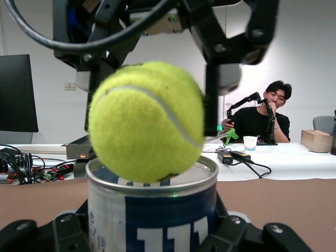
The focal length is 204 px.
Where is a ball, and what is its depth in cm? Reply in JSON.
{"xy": [147, 120], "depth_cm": 7.9}
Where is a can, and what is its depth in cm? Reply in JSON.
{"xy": [153, 215], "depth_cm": 8.7}
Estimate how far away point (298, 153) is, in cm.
107.5
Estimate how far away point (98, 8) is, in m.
0.126
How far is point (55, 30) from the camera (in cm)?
12.6
